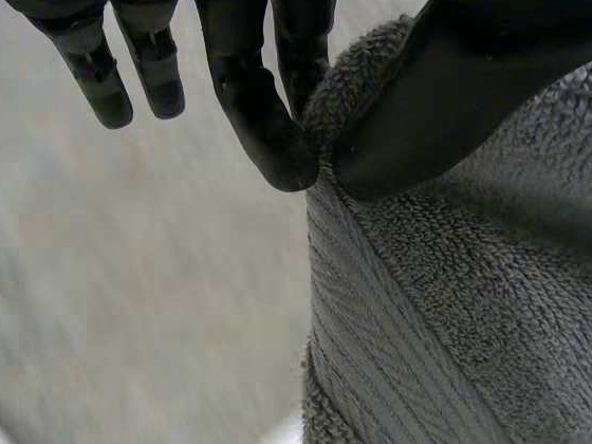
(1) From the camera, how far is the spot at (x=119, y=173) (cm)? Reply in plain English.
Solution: The z-distance from the camera to the spot at (x=119, y=173) is 54.2 centimeters.
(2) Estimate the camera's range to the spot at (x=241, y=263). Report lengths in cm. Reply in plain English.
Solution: The camera is separated from the spot at (x=241, y=263) by 56.7 centimeters.
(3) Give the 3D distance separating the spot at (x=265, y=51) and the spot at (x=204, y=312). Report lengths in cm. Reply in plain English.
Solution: The spot at (x=265, y=51) and the spot at (x=204, y=312) are 37.3 centimeters apart.
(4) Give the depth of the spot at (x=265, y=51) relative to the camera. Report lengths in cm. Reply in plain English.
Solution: Relative to the camera, the spot at (x=265, y=51) sits at a depth of 59.1 centimeters.
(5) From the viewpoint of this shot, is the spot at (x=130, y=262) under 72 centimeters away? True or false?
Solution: true
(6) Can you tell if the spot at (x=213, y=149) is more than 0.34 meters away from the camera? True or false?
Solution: true
